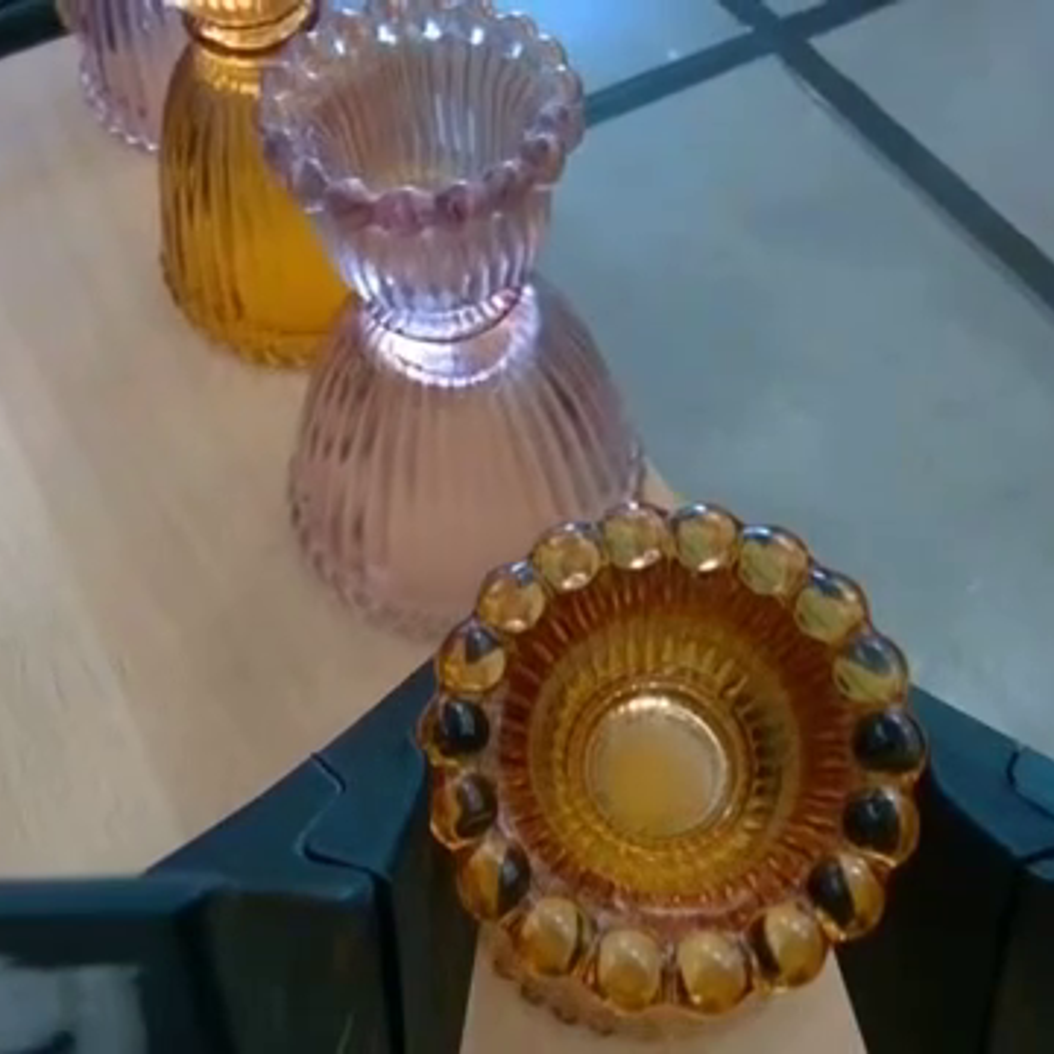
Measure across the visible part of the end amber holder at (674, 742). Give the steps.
Actual size ≈ 3.8 cm
Opposite edges: (451, 850), (905, 661)
Apparent size = √((905 - 451)² + (850 - 661)²) = 492 px
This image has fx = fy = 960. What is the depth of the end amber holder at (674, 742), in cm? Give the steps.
Distance = focal length × actual size / apparent size = 960 × 3.8 / 492 = 7.4 cm
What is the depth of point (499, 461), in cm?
14.9
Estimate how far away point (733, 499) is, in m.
1.323
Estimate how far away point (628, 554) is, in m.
0.078
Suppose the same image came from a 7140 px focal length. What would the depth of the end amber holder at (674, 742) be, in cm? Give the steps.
Distance = focal length × actual size / apparent size = 7140 × 3.8 / 492 = 55.1 cm
